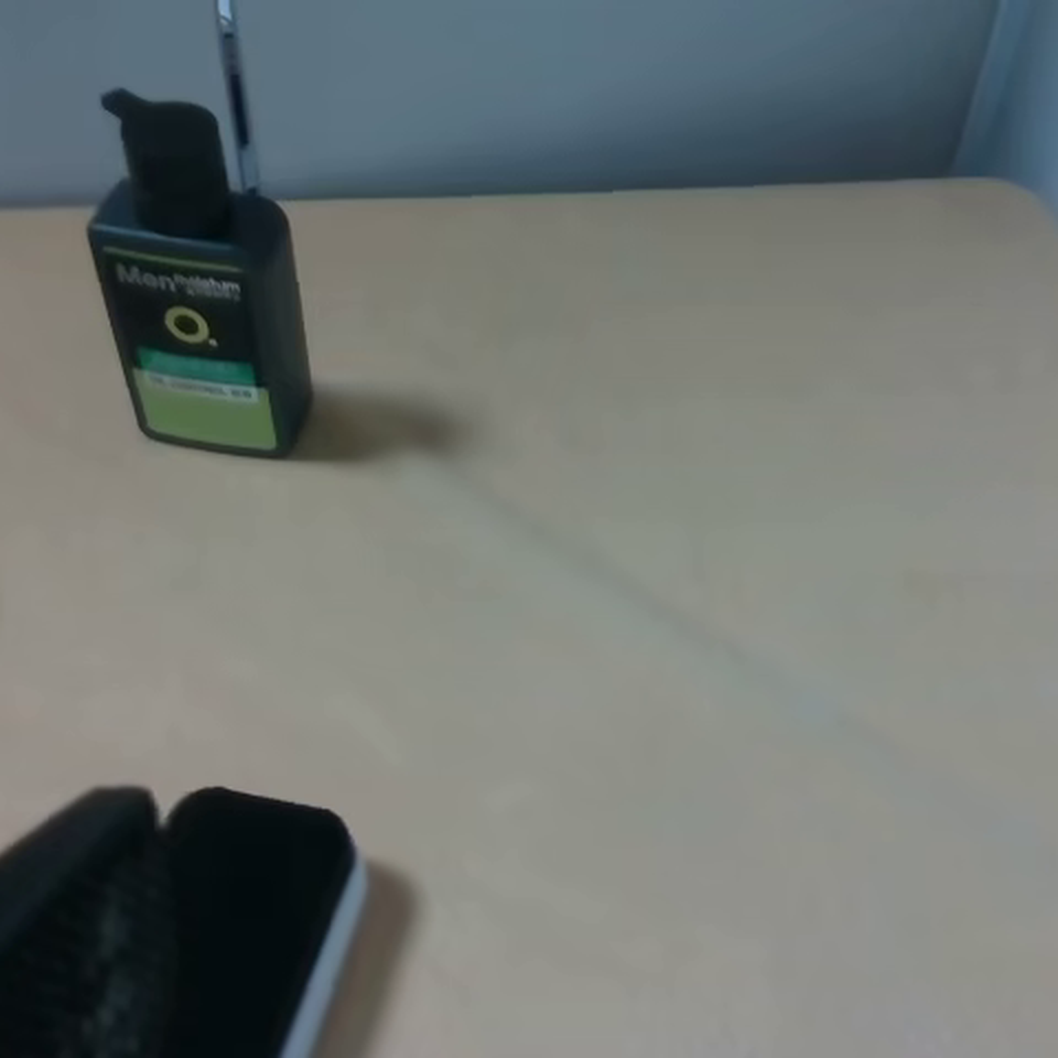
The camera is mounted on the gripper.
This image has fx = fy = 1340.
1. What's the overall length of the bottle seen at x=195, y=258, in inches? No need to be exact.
5 inches
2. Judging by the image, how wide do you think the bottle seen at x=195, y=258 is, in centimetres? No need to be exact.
7 centimetres
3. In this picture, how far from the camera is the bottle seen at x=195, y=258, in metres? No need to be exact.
0.47 metres
